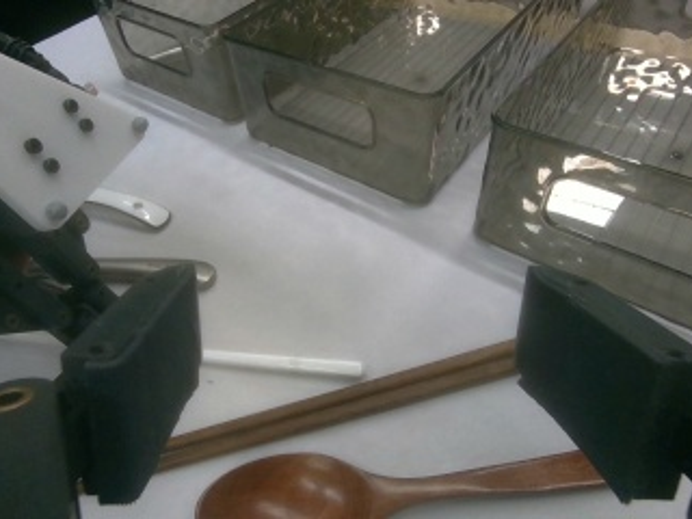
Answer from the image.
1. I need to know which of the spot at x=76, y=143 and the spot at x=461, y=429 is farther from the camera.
spot at x=461, y=429
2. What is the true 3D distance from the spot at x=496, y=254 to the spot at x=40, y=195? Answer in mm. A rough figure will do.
218
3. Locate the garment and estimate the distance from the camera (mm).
no garment visible
